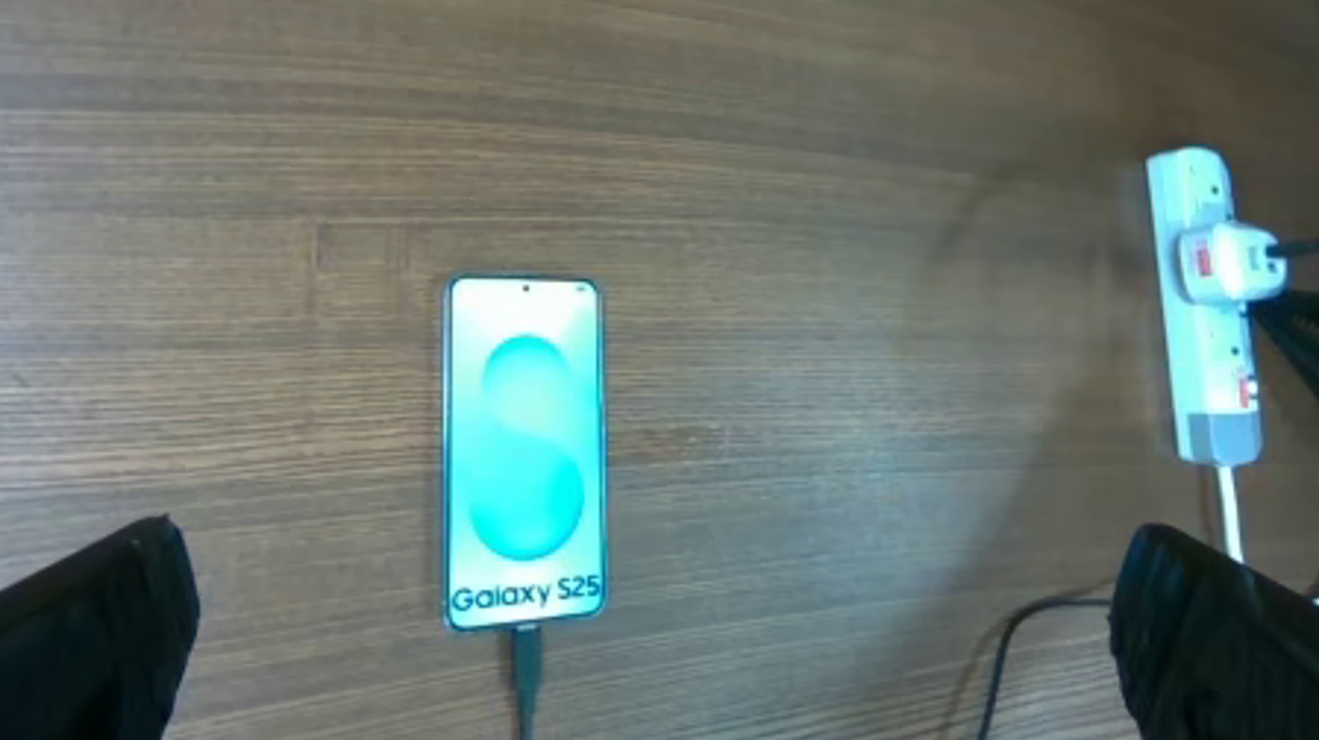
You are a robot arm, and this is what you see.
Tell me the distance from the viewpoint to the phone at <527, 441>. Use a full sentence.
The phone at <527, 441> sits 409 mm from the camera.

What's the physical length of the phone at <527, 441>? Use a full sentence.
Lengthwise, the phone at <527, 441> comes in at around 144 mm.

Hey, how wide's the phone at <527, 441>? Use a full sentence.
The true width of the phone at <527, 441> is 69 mm.

